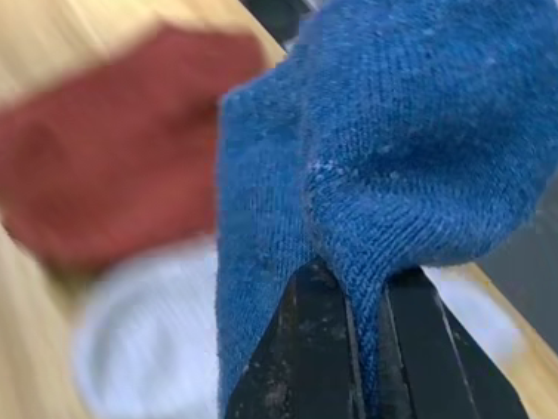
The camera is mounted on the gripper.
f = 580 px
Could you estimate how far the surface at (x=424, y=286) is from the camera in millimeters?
82 mm
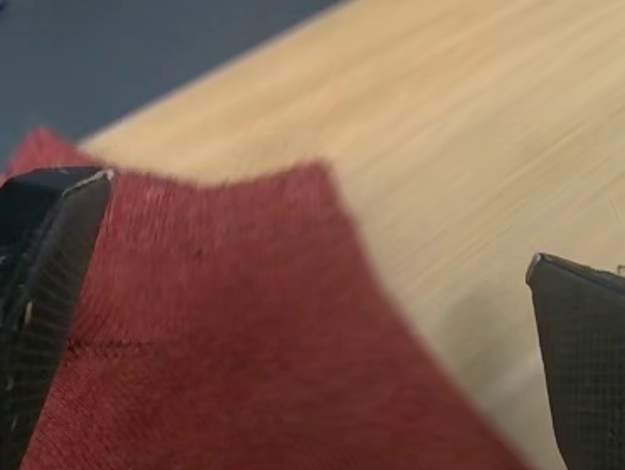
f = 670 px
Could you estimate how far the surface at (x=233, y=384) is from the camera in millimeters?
123 mm
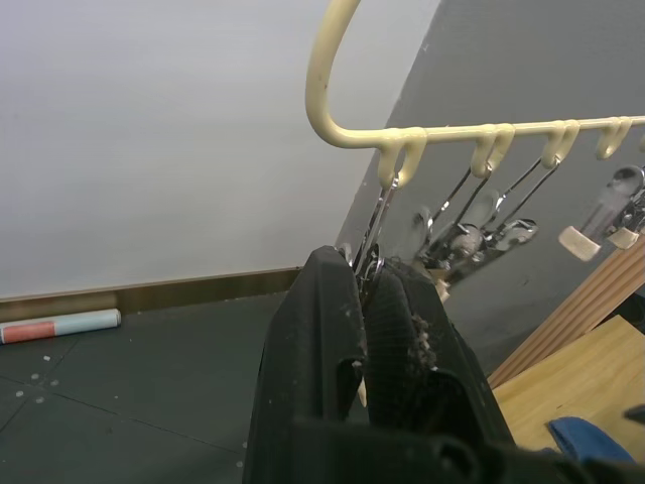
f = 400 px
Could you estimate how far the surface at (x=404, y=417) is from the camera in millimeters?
66 mm
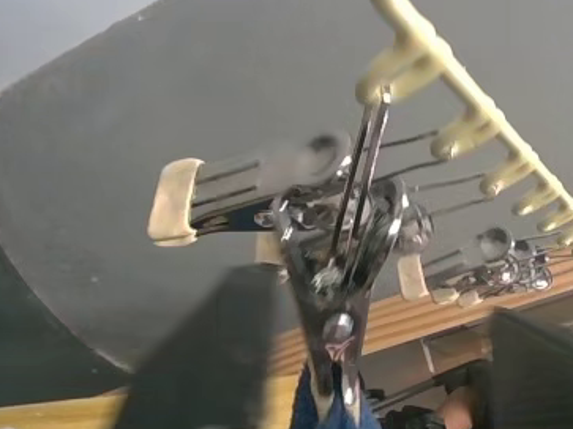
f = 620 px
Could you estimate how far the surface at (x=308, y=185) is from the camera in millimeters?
124 mm
